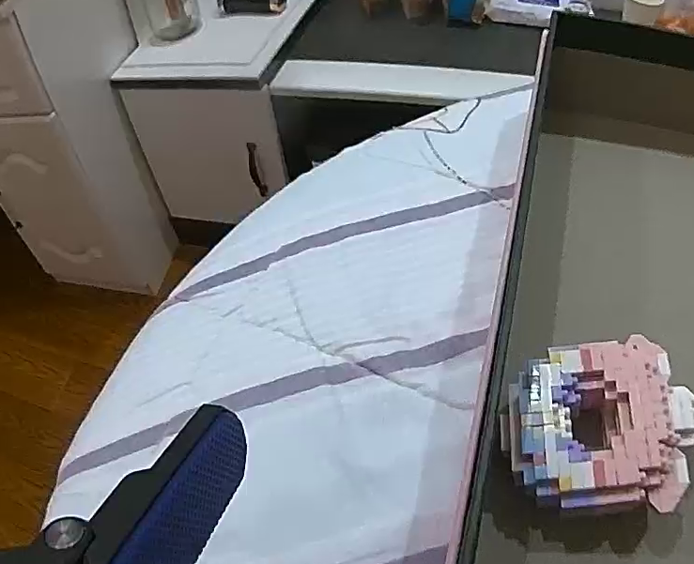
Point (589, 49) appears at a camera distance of 23.4 centimeters.
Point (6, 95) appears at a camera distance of 77.9 centimeters.
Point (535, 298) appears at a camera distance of 20.4 centimeters.
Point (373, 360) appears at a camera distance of 20.1 centimeters.
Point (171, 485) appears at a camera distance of 9.0 centimeters.
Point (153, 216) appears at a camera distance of 114.1 centimeters.
